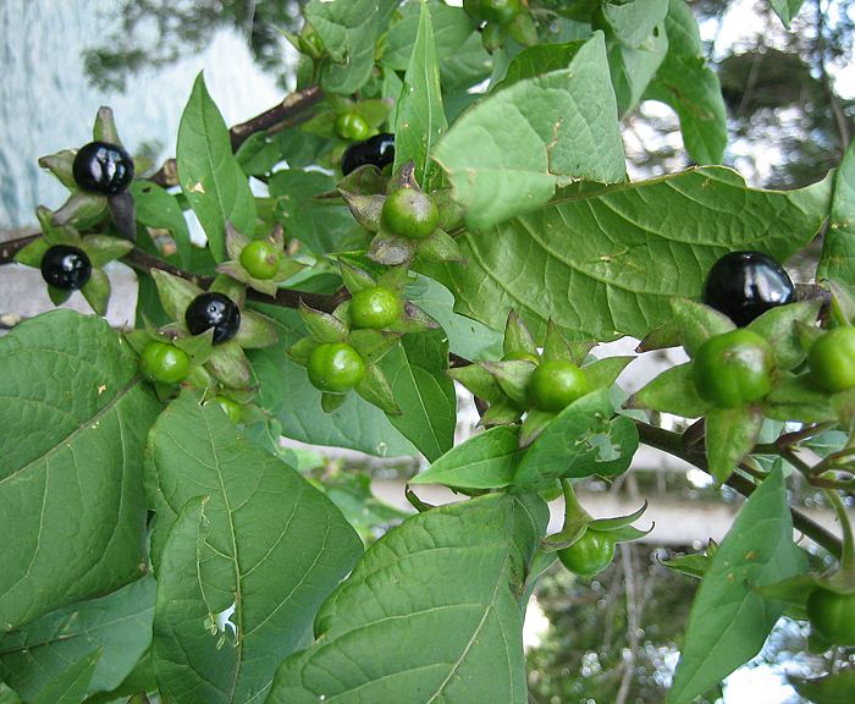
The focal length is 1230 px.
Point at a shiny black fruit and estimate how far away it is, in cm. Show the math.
Location: (746, 286)
Edges: (704, 289), (792, 282)
Span in the image = sqrt((792 - 704)^2 + (289 - 282)^2) = 88 px
Real span: about 1.5 cm
Depth = focal length * real span / span in the image = 1230 * 1.5 / 88 = 21.0 cm
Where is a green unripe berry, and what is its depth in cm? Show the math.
Location: (734, 369)
Edges: (698, 390), (771, 348)
Span in the image = sqrt((771 - 698)^2 + (390 - 348)^2) = 84 px
Real span: about 1.4 cm
Depth = focal length * real span / span in the image = 1230 * 1.4 / 84 = 20.5 cm
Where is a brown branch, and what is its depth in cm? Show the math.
Location: (253, 126)
Edges: (149, 180), (321, 93)
Span in the image = sqrt((321 - 149)^2 + (180 - 93)^2) = 193 px
Real span: about 5.4 cm
Depth = focal length * real span / span in the image = 1230 * 5.4 / 193 = 34.4 cm
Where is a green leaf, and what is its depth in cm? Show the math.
Location: (621, 251)
Edges: (452, 291), (826, 203)
Span in the image = sqrt((826 - 452)^2 + (291 - 203)^2) = 384 px
Real span: about 7.6 cm
Depth = focal length * real span / span in the image = 1230 * 7.6 / 384 = 24.3 cm
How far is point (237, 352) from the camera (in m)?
0.28
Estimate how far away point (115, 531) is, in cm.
26.5
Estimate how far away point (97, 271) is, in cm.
31.3
